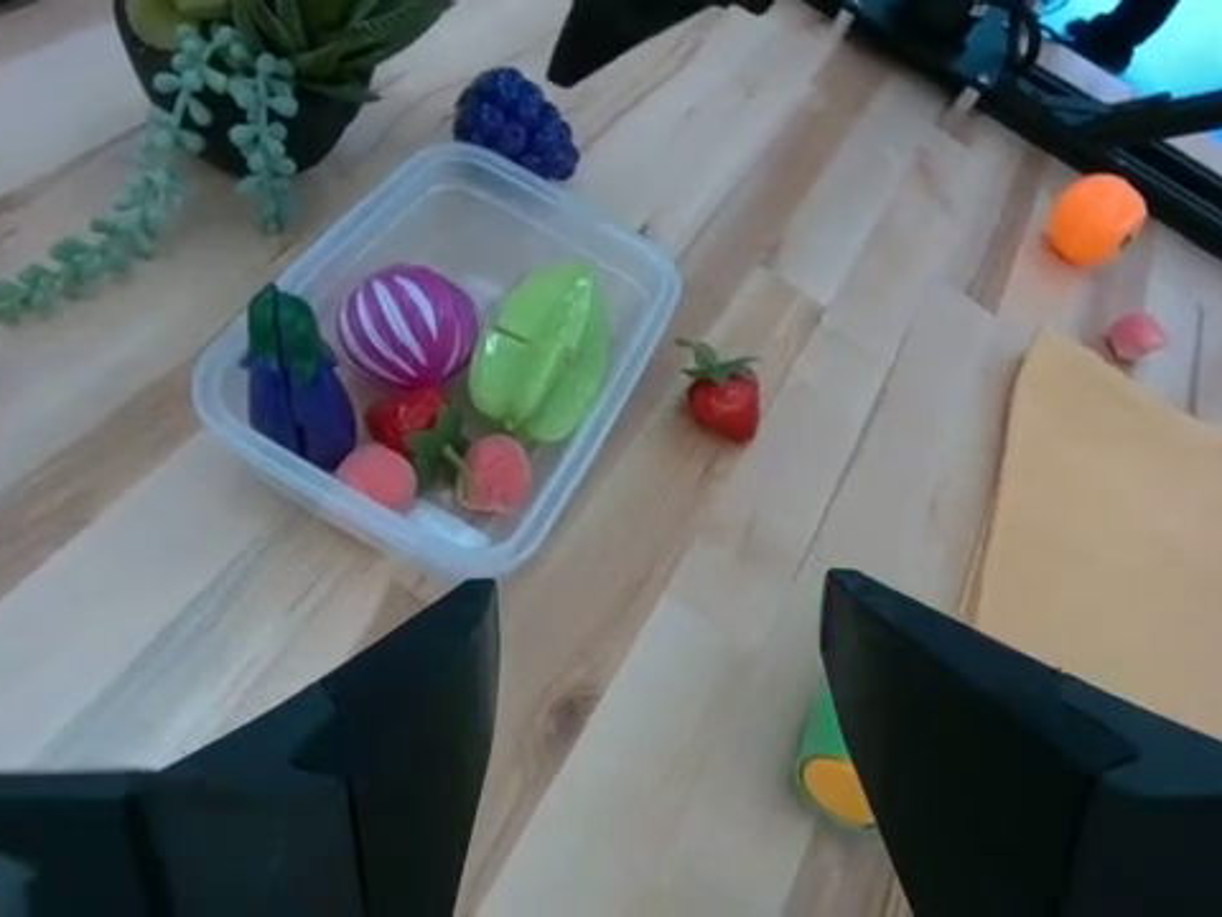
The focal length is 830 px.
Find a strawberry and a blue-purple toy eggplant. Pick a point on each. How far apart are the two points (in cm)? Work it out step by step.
Strawberry: pixel (721, 396), depth ~ 35.2 cm
Blue-purple toy eggplant: pixel (304, 416), depth ~ 26.3 cm
Gap across the image ~ 14.9 cm
Depth gap = 35.2 - 26.3 = 8.9 cm
Total distance = sqrt(gap across the image**2 + depth gap**2) = sqrt(14.9**2 + 8.9**2) = 17.4 cm
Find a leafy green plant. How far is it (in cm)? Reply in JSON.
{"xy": [350, 47], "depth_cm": 31.4}
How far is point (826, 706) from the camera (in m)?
0.284
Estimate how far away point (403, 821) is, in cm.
6.8
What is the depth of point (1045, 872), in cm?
6.3
